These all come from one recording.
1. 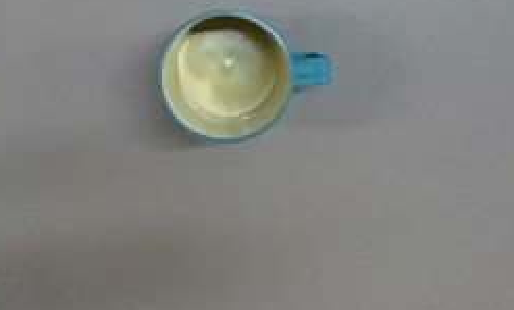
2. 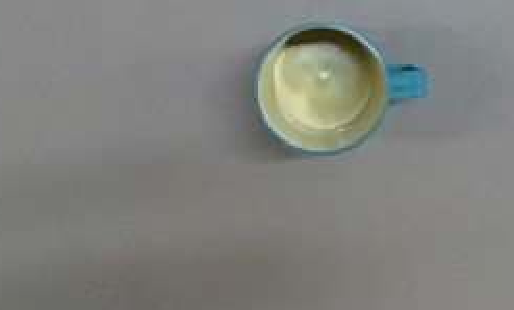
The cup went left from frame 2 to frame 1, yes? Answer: Yes
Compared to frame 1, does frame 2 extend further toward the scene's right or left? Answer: Left
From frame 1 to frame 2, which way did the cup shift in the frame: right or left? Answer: Right
